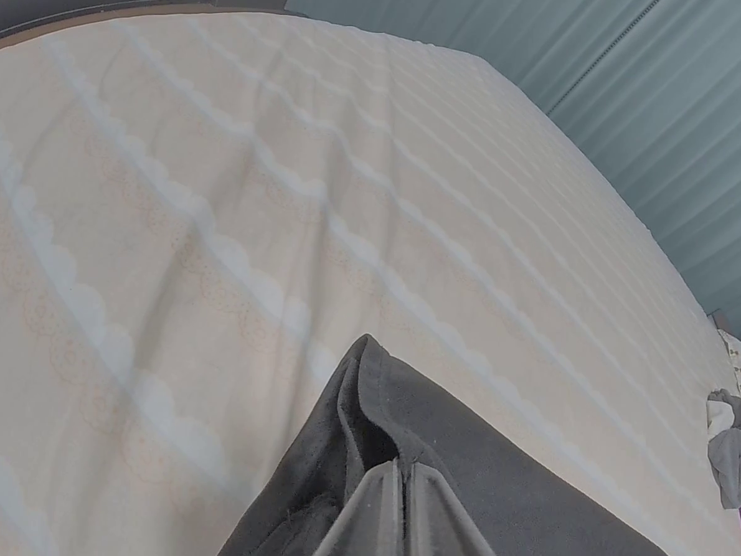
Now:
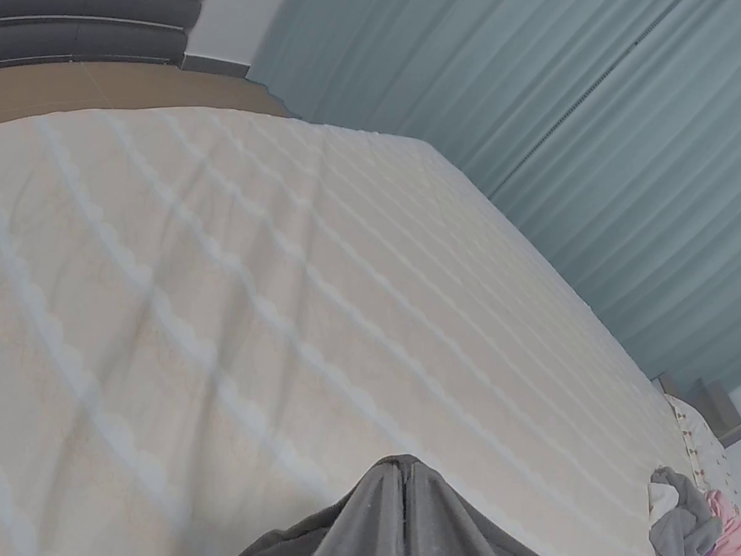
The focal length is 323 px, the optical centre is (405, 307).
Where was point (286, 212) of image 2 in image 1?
[366, 95]
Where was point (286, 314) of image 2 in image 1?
[382, 173]
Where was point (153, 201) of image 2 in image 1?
[241, 78]
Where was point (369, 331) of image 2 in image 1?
[458, 199]
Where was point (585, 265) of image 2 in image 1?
[643, 191]
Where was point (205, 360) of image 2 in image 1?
[314, 198]
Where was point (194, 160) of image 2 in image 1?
[271, 50]
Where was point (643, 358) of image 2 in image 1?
[698, 293]
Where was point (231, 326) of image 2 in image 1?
[335, 175]
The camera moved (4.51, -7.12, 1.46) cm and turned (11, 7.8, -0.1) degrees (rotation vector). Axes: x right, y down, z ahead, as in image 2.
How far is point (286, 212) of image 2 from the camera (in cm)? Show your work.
In image 1: (366, 95)
Lens distortion: too large to triangulate
Depth ≈ 36.0 cm
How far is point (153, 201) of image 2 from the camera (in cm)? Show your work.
In image 1: (241, 78)
Lens distortion: too large to triangulate
Depth ≈ 24.9 cm
